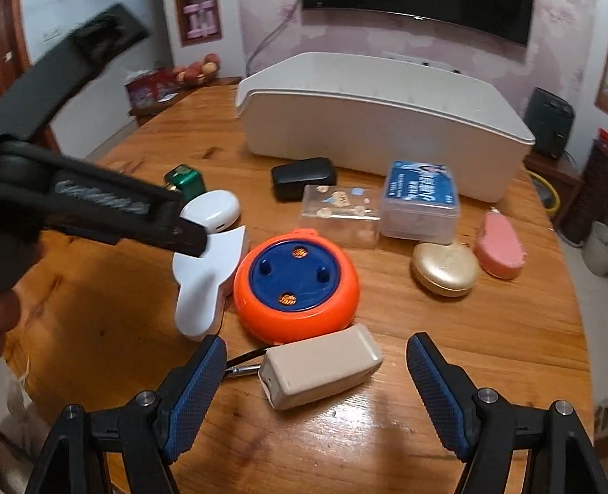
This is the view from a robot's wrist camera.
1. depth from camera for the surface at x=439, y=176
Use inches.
The surface at x=439, y=176 sits about 8.5 inches away.
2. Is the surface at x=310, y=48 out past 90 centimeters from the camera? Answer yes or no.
Yes
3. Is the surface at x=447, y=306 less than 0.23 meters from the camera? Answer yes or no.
Yes
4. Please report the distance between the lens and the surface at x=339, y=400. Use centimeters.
Maybe 14.6 centimeters.
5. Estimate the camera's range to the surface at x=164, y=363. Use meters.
The depth is 0.162 meters.
